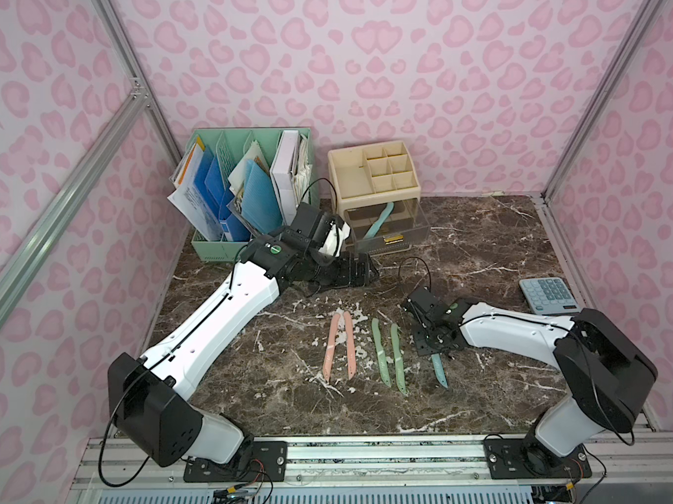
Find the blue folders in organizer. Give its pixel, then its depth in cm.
(214, 195), 99.7 cm
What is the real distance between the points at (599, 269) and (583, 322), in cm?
67.6
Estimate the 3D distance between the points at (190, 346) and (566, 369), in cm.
46.6
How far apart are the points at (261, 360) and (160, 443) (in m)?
0.490
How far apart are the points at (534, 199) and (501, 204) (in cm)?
13.3
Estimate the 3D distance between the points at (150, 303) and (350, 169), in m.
0.657
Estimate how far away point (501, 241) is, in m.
1.118
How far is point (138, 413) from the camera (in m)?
0.445
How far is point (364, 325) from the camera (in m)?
0.943
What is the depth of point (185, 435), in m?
0.445
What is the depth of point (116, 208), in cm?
88.2
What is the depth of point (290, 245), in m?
0.574
